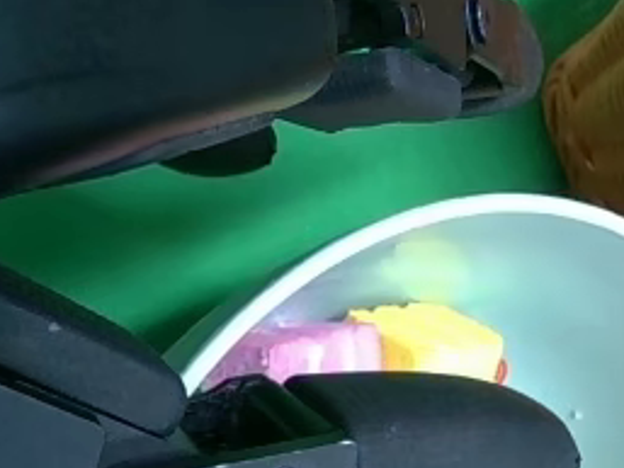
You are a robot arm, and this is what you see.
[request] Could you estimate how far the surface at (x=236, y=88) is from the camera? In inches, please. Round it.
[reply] 4 inches
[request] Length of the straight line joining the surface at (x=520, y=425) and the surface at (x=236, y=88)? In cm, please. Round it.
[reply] 7 centimeters
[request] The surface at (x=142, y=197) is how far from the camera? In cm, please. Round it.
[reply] 26 centimeters
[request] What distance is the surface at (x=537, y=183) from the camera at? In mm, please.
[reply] 320 millimeters
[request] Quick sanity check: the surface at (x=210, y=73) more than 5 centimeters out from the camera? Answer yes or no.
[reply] Yes
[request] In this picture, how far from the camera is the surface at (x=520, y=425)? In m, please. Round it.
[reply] 0.14 meters
